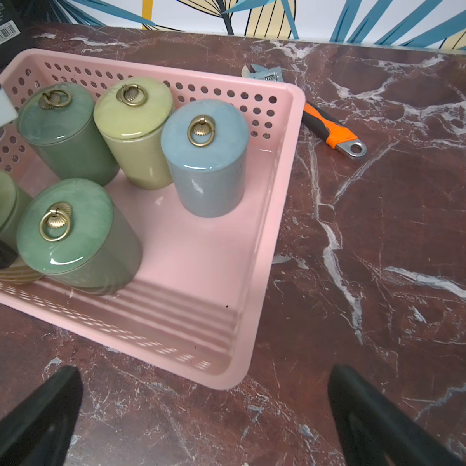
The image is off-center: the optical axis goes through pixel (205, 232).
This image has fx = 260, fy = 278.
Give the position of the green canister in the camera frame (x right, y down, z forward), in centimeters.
[-10.4, 0.2, 19.6]
